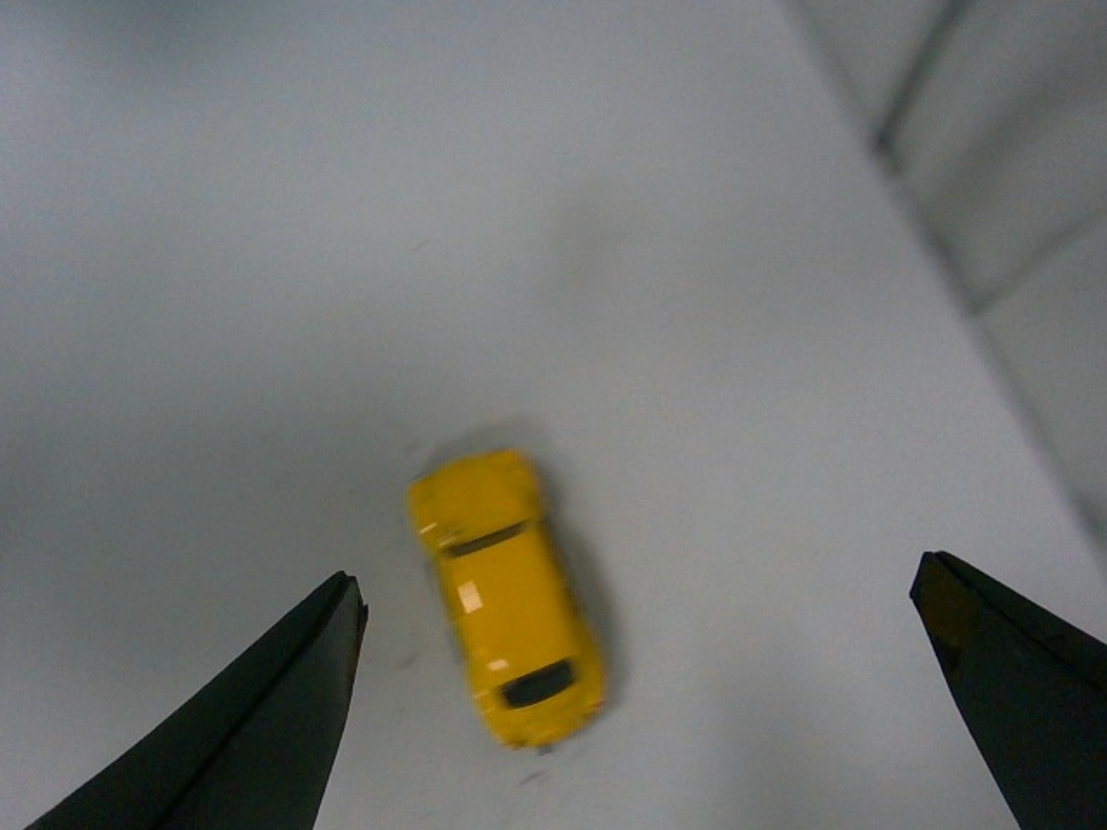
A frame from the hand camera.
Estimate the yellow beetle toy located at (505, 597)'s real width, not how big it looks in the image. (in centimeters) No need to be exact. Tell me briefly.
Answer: Probably around 4 centimeters.
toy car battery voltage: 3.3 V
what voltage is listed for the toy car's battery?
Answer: It's listed as 3.3 V.
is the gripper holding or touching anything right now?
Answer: No, the jaws are open and not holding anything.
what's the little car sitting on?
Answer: The car is on a plain light grey surface.
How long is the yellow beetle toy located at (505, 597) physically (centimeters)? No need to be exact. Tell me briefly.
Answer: About 11 centimeters, I think.
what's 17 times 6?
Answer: 17 times 6 is 102.
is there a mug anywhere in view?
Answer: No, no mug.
